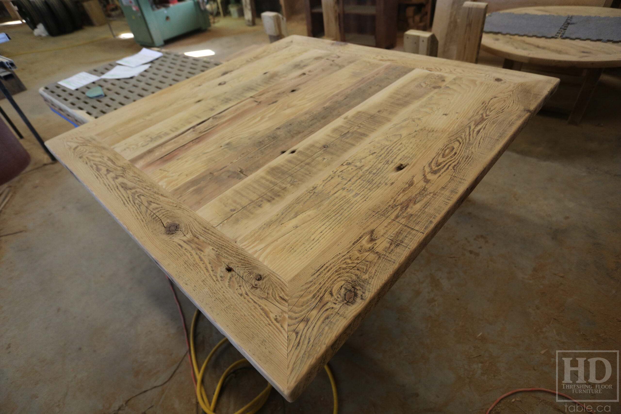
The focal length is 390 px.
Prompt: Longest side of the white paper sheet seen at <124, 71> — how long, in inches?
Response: approx. 11.4 inches

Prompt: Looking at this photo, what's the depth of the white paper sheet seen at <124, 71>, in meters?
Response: approx. 2.266 meters

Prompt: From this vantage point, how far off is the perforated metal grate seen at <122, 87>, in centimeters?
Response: approx. 208.3 centimeters

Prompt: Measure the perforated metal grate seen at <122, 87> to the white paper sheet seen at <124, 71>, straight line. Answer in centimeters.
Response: approx. 24.8 centimeters

